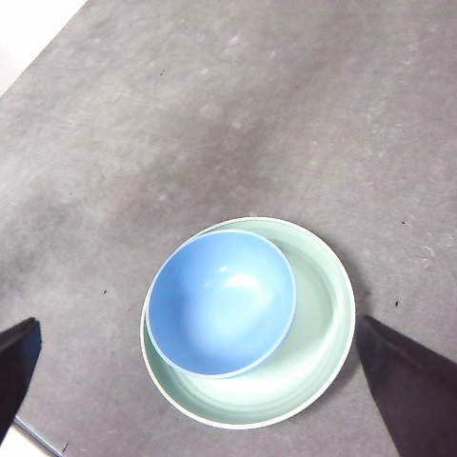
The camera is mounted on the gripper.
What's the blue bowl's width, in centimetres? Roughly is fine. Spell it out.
thirteen centimetres
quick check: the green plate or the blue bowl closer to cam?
the green plate
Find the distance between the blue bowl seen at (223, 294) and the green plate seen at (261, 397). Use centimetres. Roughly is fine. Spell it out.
ten centimetres
